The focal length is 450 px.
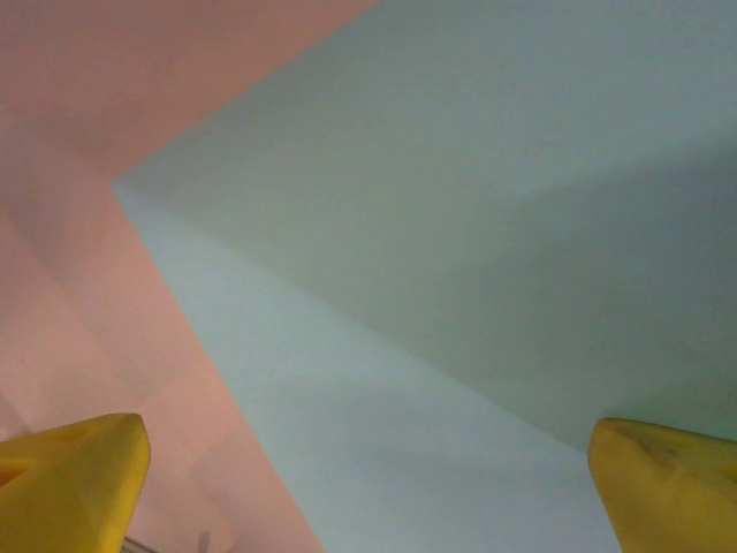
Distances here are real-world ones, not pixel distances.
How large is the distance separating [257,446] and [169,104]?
133 millimetres

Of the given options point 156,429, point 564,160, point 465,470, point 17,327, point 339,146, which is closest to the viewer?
point 564,160

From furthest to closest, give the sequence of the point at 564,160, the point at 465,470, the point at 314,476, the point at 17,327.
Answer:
1. the point at 17,327
2. the point at 314,476
3. the point at 465,470
4. the point at 564,160

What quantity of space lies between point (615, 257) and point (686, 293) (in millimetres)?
11

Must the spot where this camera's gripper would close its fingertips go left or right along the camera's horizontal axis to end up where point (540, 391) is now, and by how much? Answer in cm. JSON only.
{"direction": "right", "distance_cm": 3.5}

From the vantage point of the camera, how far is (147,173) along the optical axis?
13.4cm

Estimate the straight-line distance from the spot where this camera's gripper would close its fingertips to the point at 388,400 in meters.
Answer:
0.029

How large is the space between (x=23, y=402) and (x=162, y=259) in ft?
1.396

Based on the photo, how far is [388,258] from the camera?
3.89 inches

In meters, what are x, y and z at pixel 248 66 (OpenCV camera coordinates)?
(-0.025, -0.044, 0.095)

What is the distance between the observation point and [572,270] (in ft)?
0.254

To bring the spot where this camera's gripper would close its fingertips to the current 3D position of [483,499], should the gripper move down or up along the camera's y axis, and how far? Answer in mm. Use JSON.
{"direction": "down", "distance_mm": 26}

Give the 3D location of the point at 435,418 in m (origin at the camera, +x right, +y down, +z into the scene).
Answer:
(0.018, 0.036, 0.115)

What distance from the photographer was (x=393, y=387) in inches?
4.67

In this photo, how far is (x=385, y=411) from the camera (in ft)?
0.412

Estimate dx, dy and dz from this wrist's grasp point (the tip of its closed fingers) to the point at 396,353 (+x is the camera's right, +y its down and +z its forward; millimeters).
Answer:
(6, -15, 18)

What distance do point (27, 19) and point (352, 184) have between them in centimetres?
11.6

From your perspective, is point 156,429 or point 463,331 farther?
point 156,429

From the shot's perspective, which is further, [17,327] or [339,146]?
[17,327]

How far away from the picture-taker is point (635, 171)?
6.5cm

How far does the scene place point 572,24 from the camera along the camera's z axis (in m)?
0.061

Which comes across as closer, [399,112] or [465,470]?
[399,112]

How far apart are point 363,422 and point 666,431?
78 mm

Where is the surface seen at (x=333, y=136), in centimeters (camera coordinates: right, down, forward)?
(-0.7, -2.8, 9.1)

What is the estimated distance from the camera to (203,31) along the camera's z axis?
0.097 m

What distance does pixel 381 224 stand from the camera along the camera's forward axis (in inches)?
3.75

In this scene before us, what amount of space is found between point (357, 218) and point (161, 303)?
10.6 centimetres
